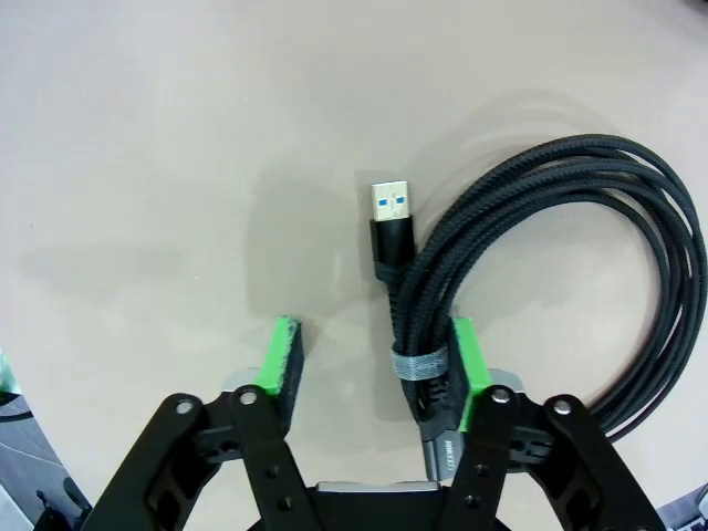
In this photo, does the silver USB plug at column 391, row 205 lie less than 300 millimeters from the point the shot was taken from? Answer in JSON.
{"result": true}
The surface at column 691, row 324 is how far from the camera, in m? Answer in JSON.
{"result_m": 0.139}
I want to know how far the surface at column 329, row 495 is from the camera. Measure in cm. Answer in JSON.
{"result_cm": 7.9}
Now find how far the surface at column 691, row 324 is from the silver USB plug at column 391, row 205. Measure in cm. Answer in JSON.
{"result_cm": 15.3}
